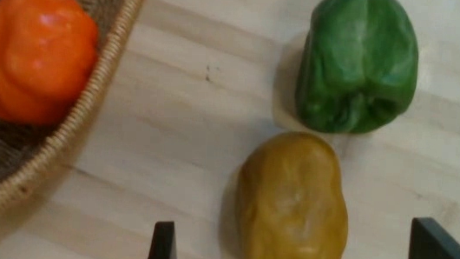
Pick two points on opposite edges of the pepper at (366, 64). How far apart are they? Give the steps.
True span ≈ 6.5 cm
Edge pixels: (303, 55), (416, 72)
Span in the image = sqrt((416 - 303)^2 + (72 - 55)^2) = 114 px
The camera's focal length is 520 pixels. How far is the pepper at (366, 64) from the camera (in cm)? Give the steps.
Distance from the camera = focal length * true span / span in the image = 520 * 6.5 / 114 = 29.6 cm
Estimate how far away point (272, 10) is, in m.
0.389
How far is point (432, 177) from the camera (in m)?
0.345
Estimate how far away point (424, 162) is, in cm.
34.9
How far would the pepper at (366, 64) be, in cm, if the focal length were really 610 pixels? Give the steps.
Distance from the camera = focal length * true span / span in the image = 610 * 6.5 / 114 = 34.8 cm
